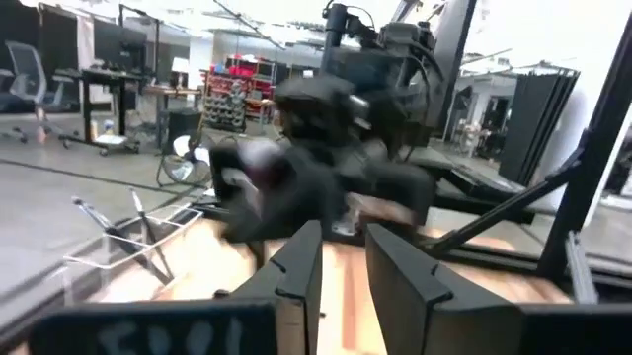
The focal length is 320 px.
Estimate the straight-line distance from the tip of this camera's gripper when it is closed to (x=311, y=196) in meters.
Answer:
0.110

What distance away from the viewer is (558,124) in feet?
11.562

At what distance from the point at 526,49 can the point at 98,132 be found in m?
5.146

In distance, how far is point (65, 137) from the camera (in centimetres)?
367.6

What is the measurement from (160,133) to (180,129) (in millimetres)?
544

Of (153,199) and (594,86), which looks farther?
(594,86)

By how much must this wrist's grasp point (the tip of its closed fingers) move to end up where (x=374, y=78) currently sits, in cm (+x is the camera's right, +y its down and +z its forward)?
(3.9, -10.8, 17.0)

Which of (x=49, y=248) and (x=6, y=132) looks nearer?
(x=49, y=248)

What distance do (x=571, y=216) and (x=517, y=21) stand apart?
4.205 m

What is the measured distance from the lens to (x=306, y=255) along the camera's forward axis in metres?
0.079

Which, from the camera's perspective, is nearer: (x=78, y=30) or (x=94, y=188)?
(x=94, y=188)

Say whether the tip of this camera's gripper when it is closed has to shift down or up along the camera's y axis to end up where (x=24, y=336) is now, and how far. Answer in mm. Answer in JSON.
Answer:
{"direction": "down", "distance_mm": 138}

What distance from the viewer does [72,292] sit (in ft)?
1.183

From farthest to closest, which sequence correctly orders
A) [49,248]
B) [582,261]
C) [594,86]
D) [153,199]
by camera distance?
[594,86] > [153,199] > [49,248] > [582,261]

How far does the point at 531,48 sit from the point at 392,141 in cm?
445.1

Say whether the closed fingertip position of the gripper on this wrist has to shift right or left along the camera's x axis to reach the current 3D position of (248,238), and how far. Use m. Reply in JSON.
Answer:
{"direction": "left", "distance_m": 0.052}

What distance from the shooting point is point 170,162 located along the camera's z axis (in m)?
3.169

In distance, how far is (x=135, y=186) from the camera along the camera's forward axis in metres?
2.937

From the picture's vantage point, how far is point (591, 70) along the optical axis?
331.4cm

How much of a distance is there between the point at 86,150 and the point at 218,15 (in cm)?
259.4

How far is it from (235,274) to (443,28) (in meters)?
0.861

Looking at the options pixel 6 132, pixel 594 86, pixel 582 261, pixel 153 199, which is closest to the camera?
pixel 582 261

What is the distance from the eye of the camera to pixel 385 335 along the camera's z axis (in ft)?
0.278

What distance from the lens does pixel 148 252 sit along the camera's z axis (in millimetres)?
392

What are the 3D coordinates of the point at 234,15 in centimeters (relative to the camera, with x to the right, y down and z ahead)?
(-124.0, -243.0, 467.7)

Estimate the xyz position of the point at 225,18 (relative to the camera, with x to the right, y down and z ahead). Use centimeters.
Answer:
(-136.9, -238.4, 467.2)

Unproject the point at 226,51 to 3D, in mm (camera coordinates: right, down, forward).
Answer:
(-1379, -1925, 4768)
